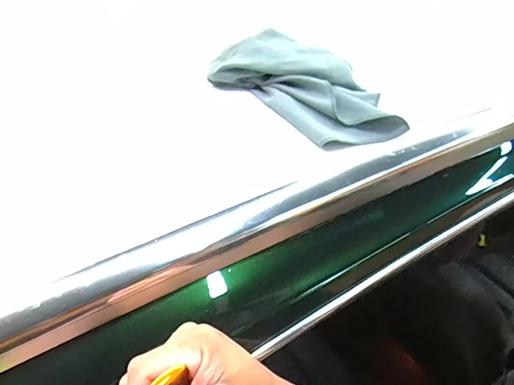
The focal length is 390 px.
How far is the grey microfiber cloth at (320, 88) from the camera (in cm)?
48.2
